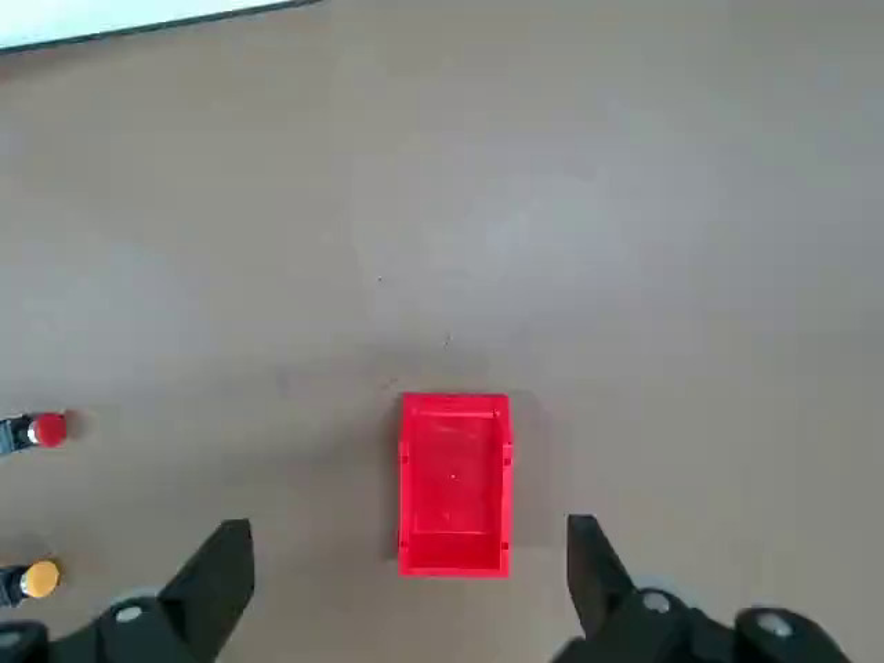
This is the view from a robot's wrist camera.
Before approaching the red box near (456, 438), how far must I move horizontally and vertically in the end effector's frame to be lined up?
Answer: right: 2.1 cm; down: 10.8 cm
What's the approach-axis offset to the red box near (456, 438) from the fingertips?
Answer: 41.8 cm
